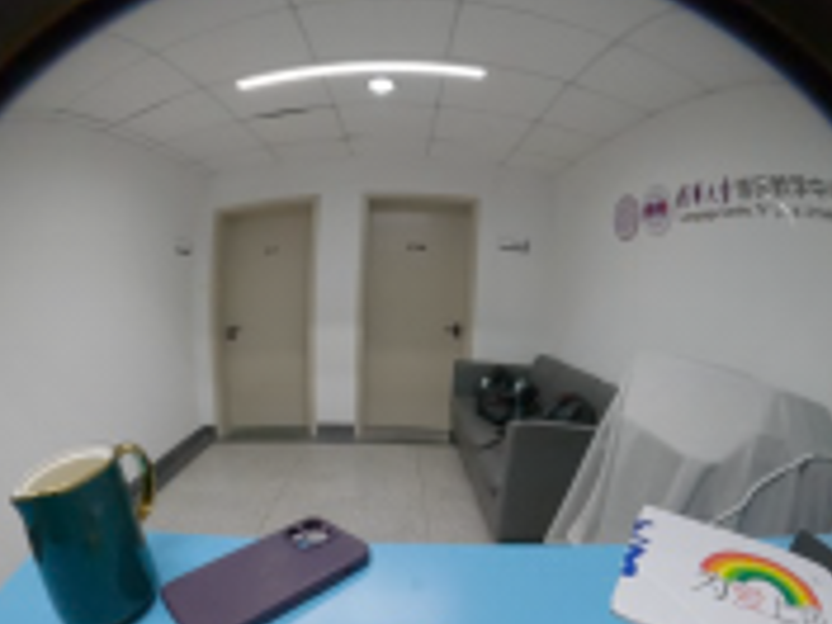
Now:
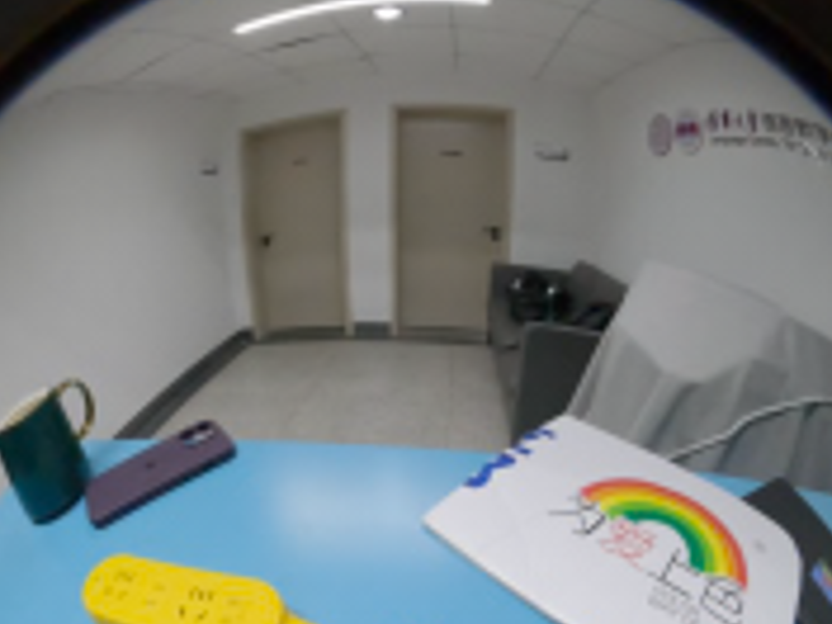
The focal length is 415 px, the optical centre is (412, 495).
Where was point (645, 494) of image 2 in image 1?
[739, 561]
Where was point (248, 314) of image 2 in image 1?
[211, 410]
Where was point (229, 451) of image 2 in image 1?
[364, 556]
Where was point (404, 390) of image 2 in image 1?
[376, 491]
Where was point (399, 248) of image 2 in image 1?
[364, 347]
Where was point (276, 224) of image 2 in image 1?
[243, 316]
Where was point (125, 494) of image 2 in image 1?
[238, 608]
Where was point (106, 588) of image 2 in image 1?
out of view
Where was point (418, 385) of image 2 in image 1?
[389, 486]
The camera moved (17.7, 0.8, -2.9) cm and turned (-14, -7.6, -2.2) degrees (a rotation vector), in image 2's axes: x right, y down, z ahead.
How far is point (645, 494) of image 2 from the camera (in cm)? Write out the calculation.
In image 1: (739, 561)
Lens distortion: too large to triangulate
Depth by eye ≈ 31.1 cm
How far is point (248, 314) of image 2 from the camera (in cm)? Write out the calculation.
In image 1: (211, 410)
Lens distortion: too large to triangulate
Depth by eye ≈ 317.7 cm
